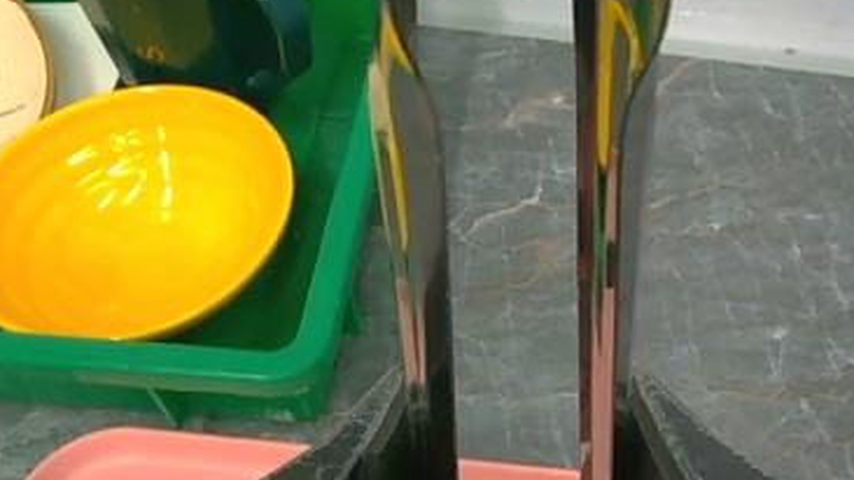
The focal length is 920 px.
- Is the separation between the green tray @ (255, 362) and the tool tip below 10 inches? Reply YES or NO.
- YES
